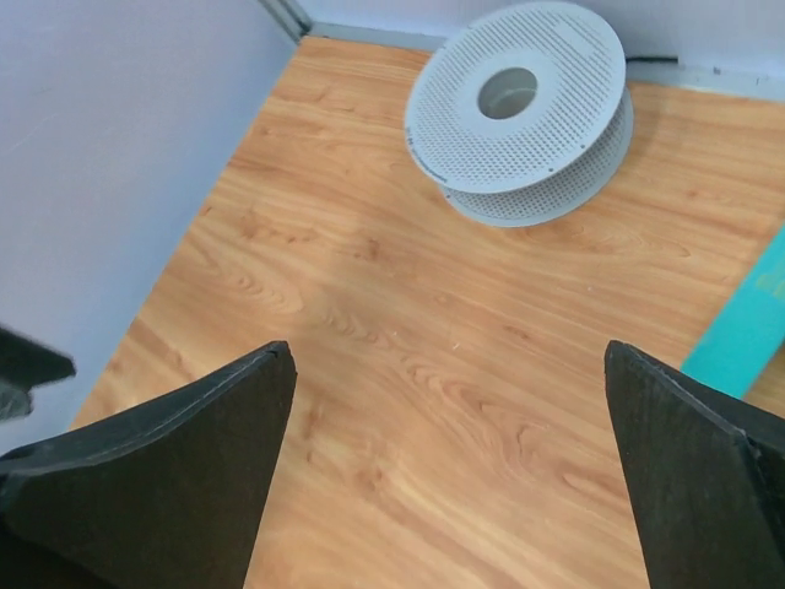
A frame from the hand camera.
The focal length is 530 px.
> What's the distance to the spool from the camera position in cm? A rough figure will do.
45 cm
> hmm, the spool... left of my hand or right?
right
